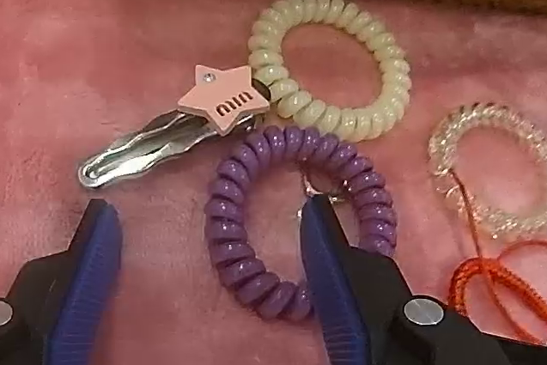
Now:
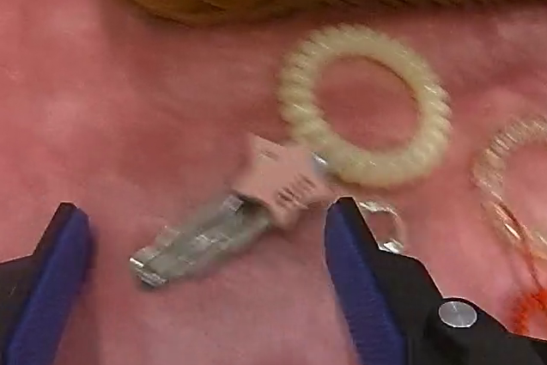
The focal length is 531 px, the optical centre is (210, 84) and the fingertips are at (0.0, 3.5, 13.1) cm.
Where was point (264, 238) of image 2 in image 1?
[202, 145]
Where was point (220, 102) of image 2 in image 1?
[192, 43]
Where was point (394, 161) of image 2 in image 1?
[349, 117]
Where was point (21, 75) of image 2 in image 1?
out of view
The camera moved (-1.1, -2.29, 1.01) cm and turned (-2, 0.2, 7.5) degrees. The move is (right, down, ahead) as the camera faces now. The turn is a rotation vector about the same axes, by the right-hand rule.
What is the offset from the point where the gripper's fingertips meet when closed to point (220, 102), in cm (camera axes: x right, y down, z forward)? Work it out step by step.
Match in image 1: (192, 43)
Lens distortion: small
With the camera's turn undone = (192, 43) rotated by (2, -0.2, -7.5) degrees = (184, 27)
Parallax in y = 27 − 102 = -75 px
Pixels from centre = 27 − 84 = -57 px
Depth = (focal length × move down − pixels from centre × move ahead) ÷ parallax = (531 × (-2.29) − (-57) × 1.01) ÷ (-75) = (-1215.99 − (-57.57)) ÷ (-75) = -1158.42 ÷ (-75) = 15.4 cm
Right of the camera = (x − centre x) × depth ÷ focal length = (220 − 210) × 15.4 ÷ 531 = 0.3 cm
Down from the camera = (y − centre y) × depth ÷ focal length = (102 − 84) × 15.4 ÷ 531 = 0.5 cm
From the fingertips = (right, down, depth) − fingertips = (0.3, 0.5, 15.4) − (0.0, 3.5, 13.1) = (0.3, -3.0, 2.3) cm
Between the fingers? no
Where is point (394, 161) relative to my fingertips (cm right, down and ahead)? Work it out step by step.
Match in image 1: (349, 117)
Lens distortion: small
With the camera's turn undone = (349, 117) rotated by (2, -0.2, -7.5) degrees = (349, 80)
Parallax in y = 80 − 161 = -81 px
Pixels from centre = 80 − 84 = -4 px
Depth = (focal length × move down − pixels from centre × move ahead) ÷ parallax = (531 × (-2.29) − (-4) × 1.01) ÷ (-81) = (-1215.99 − (-4.04)) ÷ (-81) = -1211.95 ÷ (-81) = 15.0 cm
Right of the camera ≈ 5.5 cm
Down from the camera ≈ 2.3 cm
From the fingertips = (right, down, depth) − fingertips = (5.5, 2.3, 15.0) − (0.0, 3.5, 13.1) = (5.5, -1.2, 1.9) cm
Between the fingers? no
